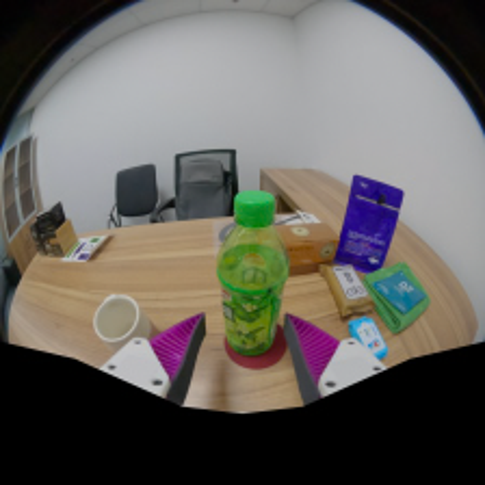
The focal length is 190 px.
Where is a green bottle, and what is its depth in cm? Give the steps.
Pixel: (252, 297)
Edge pixels: (217, 273), (286, 273)
Span in pixels = 286 - 217 = 69 px
Physical span ≈ 5.7 cm
Depth = focal length * physical span / span in pixels = 190 * 5.7 / 69 = 15.7 cm
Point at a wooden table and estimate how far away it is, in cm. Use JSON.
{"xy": [163, 271], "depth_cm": 36.4}
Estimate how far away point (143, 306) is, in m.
0.284
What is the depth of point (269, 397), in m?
0.166
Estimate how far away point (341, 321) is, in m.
0.256
